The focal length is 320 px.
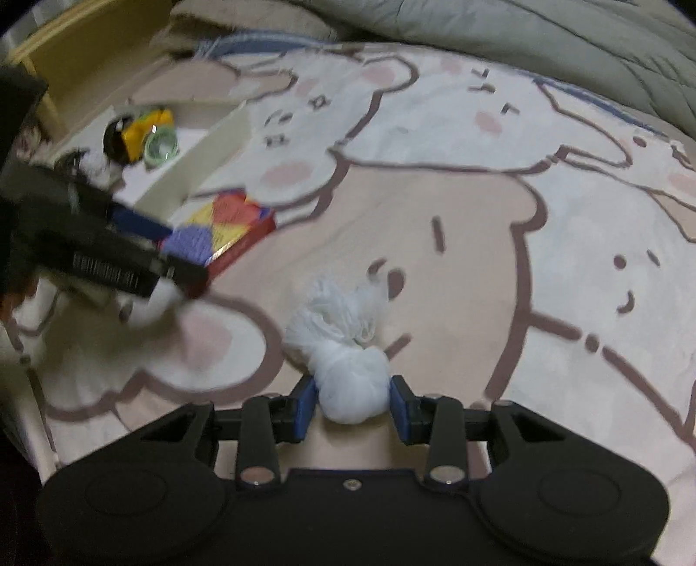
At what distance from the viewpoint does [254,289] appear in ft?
0.71

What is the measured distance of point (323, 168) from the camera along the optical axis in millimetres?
282

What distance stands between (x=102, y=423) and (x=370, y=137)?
0.35 meters

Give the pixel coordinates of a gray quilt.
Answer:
(522, 31)

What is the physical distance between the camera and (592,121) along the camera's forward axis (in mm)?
301

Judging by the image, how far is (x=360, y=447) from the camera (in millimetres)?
162

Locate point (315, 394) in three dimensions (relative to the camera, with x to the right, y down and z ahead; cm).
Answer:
(-1.6, 3.9, 13.2)

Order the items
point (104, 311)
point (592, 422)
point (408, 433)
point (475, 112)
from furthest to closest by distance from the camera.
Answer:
1. point (475, 112)
2. point (104, 311)
3. point (592, 422)
4. point (408, 433)

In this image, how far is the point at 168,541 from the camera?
33mm

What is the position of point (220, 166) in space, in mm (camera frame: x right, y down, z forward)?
(-146, -147, 310)

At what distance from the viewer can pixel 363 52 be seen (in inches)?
15.38

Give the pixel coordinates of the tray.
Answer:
(209, 147)

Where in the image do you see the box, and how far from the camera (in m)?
(230, 222), 0.232 m

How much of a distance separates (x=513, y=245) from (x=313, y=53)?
0.47 meters

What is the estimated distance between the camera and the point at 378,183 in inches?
10.35

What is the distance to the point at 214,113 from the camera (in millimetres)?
330

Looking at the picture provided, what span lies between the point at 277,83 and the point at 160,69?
1.604 ft

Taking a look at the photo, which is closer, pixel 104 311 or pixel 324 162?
pixel 104 311

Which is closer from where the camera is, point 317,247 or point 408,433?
point 408,433

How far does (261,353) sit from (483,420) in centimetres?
14.1
